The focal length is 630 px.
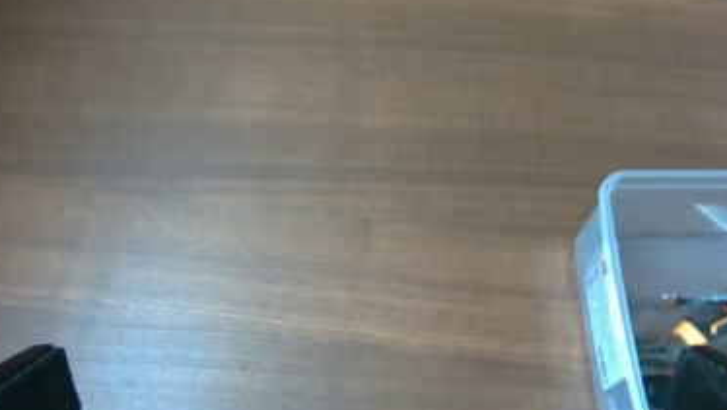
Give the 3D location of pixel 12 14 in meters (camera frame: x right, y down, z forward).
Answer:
(-0.343, -0.186, 0.607)

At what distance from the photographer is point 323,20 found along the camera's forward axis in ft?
1.978

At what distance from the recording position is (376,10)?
23.90 inches

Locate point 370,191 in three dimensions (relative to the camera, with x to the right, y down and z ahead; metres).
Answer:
(0.006, -0.012, 0.531)

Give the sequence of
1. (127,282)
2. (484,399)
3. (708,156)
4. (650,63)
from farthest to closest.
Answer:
1. (650,63)
2. (708,156)
3. (127,282)
4. (484,399)

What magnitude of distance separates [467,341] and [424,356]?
0.034m

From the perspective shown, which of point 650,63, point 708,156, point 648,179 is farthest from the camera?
point 650,63

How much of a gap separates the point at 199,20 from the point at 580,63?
0.367 meters

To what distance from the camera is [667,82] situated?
1.880 feet

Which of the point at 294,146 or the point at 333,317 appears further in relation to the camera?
the point at 294,146

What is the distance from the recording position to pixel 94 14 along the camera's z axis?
23.89 inches

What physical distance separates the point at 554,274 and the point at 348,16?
1.010 feet

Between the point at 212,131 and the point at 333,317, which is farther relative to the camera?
the point at 212,131

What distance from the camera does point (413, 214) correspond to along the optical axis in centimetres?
52.3

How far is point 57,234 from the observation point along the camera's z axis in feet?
1.695

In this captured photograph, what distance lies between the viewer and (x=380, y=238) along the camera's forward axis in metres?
0.514

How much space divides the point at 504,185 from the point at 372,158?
0.375 ft

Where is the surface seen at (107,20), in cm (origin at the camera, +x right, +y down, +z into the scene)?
(-24.8, -18.0, 60.3)

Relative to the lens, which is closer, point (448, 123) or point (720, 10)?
point (448, 123)

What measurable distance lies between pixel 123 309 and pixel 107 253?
0.049m

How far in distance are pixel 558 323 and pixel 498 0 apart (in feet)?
1.045

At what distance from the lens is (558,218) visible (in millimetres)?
520

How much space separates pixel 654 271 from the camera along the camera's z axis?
0.502 metres
